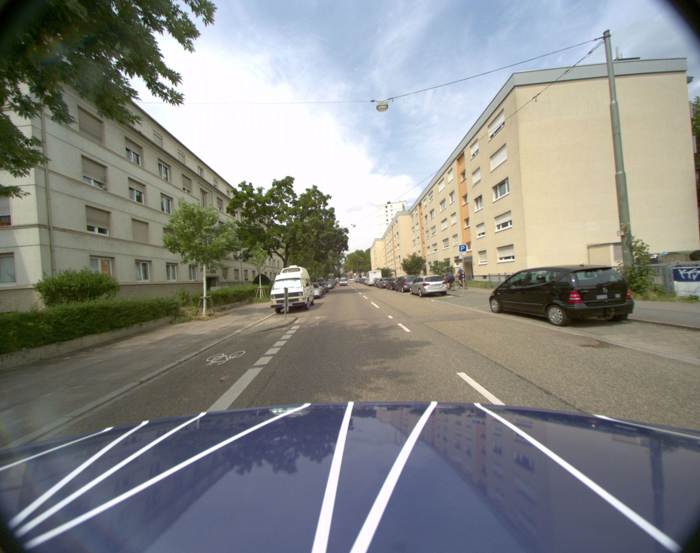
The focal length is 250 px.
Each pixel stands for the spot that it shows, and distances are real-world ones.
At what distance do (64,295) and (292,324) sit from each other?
8846 millimetres

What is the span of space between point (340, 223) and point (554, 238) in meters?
18.2

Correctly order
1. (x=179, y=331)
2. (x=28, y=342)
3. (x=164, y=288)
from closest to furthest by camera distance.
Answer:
(x=28, y=342) < (x=179, y=331) < (x=164, y=288)

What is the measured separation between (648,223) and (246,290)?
101 ft

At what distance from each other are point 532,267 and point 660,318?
13282 millimetres

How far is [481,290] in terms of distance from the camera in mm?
17452

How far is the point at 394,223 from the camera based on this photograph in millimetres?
63439

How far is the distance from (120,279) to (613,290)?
24.3 metres

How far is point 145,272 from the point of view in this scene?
63.9 ft

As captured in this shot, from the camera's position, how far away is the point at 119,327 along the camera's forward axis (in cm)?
842

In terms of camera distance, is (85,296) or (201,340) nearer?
(201,340)

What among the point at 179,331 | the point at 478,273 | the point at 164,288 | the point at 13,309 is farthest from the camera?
the point at 478,273

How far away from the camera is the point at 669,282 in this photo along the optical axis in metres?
8.42

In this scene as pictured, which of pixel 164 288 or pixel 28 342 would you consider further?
pixel 164 288

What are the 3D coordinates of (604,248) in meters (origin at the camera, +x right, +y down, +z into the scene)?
(17.61, -2.13, 17.11)

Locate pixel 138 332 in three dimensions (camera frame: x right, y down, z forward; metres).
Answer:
(-8.09, 2.03, 9.34)

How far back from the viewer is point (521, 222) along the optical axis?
18875mm

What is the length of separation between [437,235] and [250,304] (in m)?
29.7

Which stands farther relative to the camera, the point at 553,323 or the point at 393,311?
the point at 393,311

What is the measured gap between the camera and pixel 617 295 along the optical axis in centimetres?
581

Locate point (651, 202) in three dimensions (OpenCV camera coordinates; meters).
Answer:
(22.06, -5.61, 18.07)

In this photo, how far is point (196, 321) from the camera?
11.4m

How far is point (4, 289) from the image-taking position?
12303 mm
